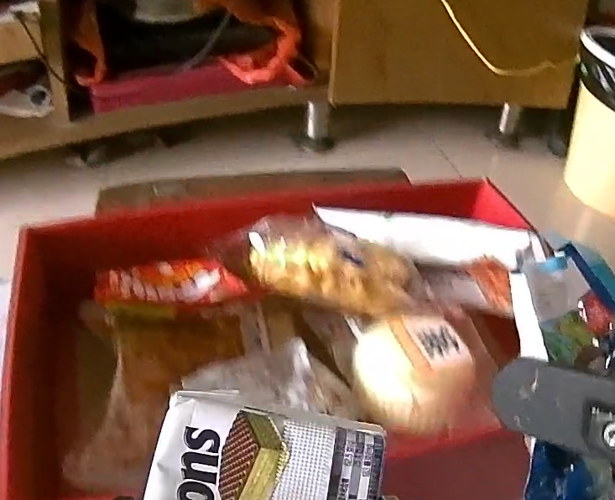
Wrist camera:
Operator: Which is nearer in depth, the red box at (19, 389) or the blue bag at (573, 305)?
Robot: The blue bag is closer.
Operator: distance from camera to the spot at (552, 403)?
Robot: The depth is 128mm.
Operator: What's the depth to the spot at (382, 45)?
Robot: It's 903mm away.
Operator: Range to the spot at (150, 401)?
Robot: 249mm, roughly.
